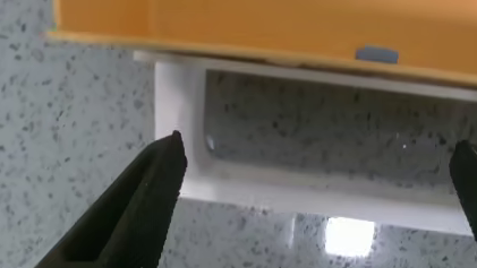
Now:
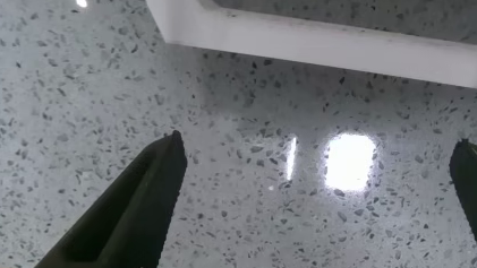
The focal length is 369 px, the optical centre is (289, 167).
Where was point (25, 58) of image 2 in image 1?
[56, 190]
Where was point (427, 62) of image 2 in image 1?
[379, 211]
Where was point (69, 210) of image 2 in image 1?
out of view
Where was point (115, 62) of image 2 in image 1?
hidden
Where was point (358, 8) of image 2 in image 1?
[328, 154]
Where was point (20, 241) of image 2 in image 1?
out of view
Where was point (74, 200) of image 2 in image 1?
out of view
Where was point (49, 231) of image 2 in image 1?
out of view
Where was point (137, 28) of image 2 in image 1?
hidden
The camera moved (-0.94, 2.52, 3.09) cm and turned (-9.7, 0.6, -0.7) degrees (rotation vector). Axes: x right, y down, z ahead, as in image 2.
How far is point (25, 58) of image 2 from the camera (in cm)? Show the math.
Same point in image 1: (56, 190)
Lens distortion: small
Corrected for the turn = (56, 190) rotated by (9.7, -0.6, 0.7) degrees = (50, 124)
Shift in y = 124 - 58 = 66 px
Pixels from centre = 124 - 167 = -43 px
Depth = (focal length * move down - pixels from centre * move ahead) / shift = (369 * 2.52 - (-43) * 3.09) / 66 = (929.88 - (-132.87)) / 66 = 1062.75 / 66 = 16.1 cm
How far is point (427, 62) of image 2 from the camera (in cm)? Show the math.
Same point in image 1: (379, 211)
Lens distortion: small
Corrected for the turn = (379, 211) rotated by (9.7, -0.6, 0.7) degrees = (374, 149)
Shift in y = 149 - 62 = 87 px
Pixels from centre = 149 - 167 = -18 px
Depth = (focal length * move down - pixels from centre * move ahead) / shift = (369 * 2.52 - (-18) * 3.09) / 87 = (929.88 - (-55.62)) / 87 = 985.5 / 87 = 11.3 cm
